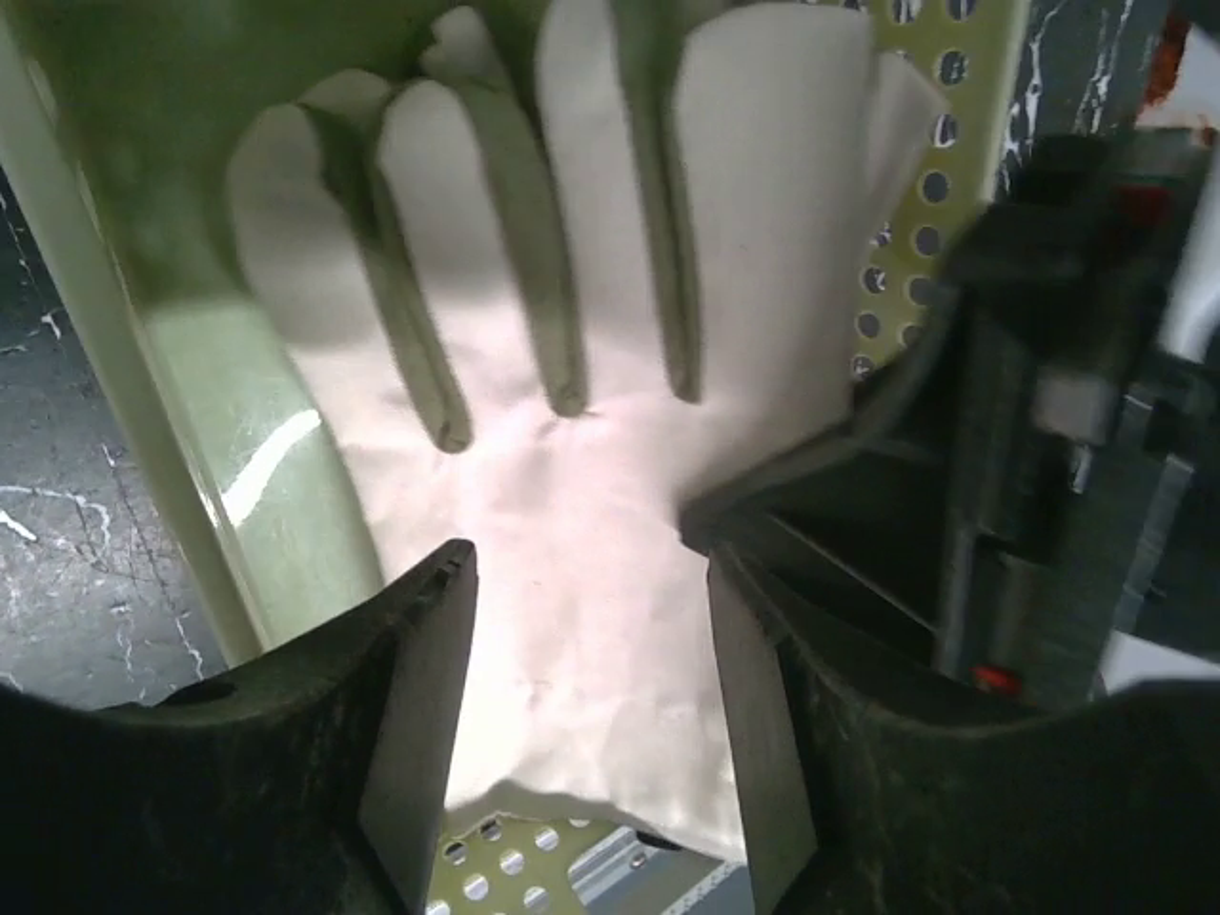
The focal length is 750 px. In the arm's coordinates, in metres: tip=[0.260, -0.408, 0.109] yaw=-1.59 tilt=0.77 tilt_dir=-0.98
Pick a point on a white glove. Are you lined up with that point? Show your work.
White glove: at (591, 706)
Going straight down, the gripper lands at: (440, 449)
Gap right in the image ≈ 0.039 m
Gap up in the image ≈ -0.102 m
Image right, in the arm's axes = (cos(yaw), sin(yaw)) = (cos(-1.59), sin(-1.59)) = (-0.019, -1.000)
Image up, in the arm's axes = (-sin(yaw), cos(yaw)) = (1.000, -0.019)
Move = gap right × image right + gap up × image up = 0.039 × (-0.019, -1.000) + (-0.102) × (1.000, -0.019) = (-0.103, -0.037) m
New position = tip + move = (0.260, -0.408) + (-0.103, -0.037) = (0.157, -0.445) m
Length of the move = √((-0.103)² + (-0.037)²) = 0.109 m
Lined up (within 0.02 m)? 0.109 ≥ 0.02, so no
